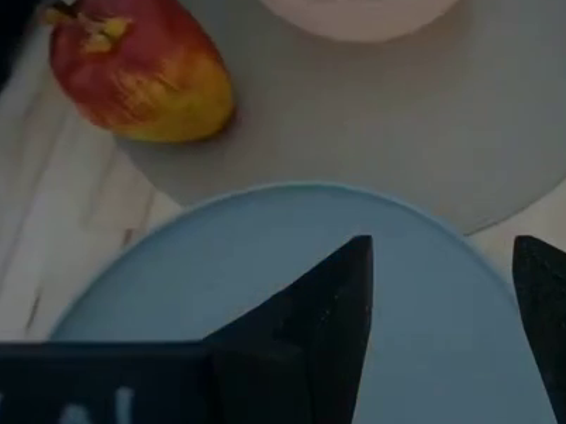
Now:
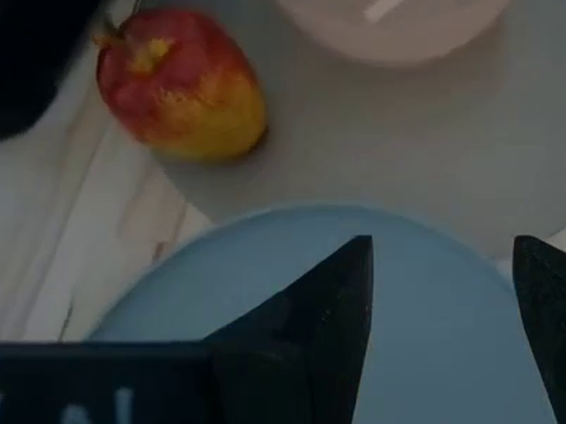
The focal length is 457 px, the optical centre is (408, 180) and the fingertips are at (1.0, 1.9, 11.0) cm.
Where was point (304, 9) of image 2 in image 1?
out of view
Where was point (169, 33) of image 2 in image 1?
[126, 11]
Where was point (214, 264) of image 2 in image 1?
[185, 249]
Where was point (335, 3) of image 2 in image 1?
out of view
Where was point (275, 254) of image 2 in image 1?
[248, 237]
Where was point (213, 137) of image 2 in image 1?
[178, 120]
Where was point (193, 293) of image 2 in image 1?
[164, 280]
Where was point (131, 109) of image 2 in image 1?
[89, 92]
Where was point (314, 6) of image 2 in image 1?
out of view
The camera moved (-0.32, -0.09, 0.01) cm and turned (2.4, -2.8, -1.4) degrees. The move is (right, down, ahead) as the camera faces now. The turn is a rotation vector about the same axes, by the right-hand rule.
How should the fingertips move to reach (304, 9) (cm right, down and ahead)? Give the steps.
In image 1: out of view, so can't triangulate
Depth ≈ 25.1 cm
Right of the camera = (x - centre x) * depth / focal length = (304 - 408) * 25.1 / 457 = -5.7 cm
Down from the camera = (y - centre y) * depth / focal length = (9 - 180) * 25.1 / 457 = -9.4 cm
Offset = (right, down, depth) - fingertips = (-5.7, -9.4, 25.1) - (1.0, 1.9, 11.0) = (-6.7, -11.3, 14.1) cm
Between the fingers? no
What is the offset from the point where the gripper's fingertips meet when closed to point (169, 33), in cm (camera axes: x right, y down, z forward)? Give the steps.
In image 1: (126, 11)
Lens distortion: small
Corrected for the turn = (126, 11) rotated by (-2.4, 2.8, 1.4) degrees = (163, 31)
Disparity in x = 163 - 169 = -6 px, too small to triangulate
Depth ≈ 21.7 cm
Right of the camera ≈ -11.5 cm
Down from the camera ≈ -7.1 cm
Offset = (right, down, depth) - fingertips = (-11.5, -7.1, 21.7) - (1.0, 1.9, 11.0) = (-12.5, -9.0, 10.7) cm
Between the fingers? no
